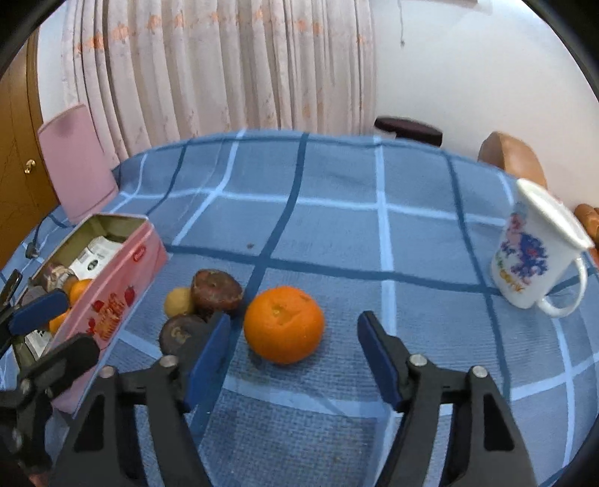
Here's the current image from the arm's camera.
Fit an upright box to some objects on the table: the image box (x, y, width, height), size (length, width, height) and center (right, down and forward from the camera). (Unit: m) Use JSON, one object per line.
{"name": "dark brown round fruit", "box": [191, 269, 52, 45], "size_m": [0.033, 0.030, 0.026], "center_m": [-0.055, 0.037, 0.150]}

